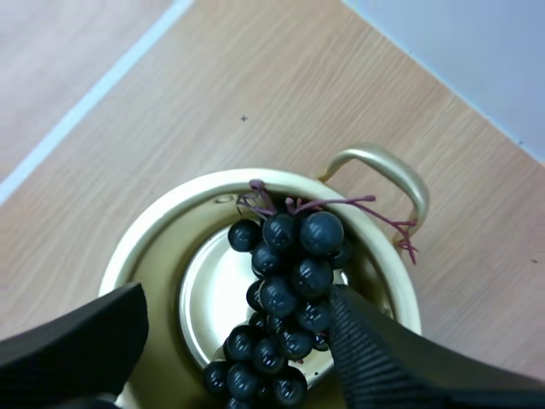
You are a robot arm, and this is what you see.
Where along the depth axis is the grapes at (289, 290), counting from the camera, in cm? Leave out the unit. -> 15.8
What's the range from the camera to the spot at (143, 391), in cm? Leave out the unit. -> 18.1
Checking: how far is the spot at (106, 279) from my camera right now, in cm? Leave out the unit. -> 17.3
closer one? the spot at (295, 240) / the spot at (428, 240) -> spot at (295, 240)
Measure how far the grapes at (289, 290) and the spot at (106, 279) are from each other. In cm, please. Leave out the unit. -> 9.7
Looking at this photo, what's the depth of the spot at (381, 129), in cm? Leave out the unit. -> 24.0
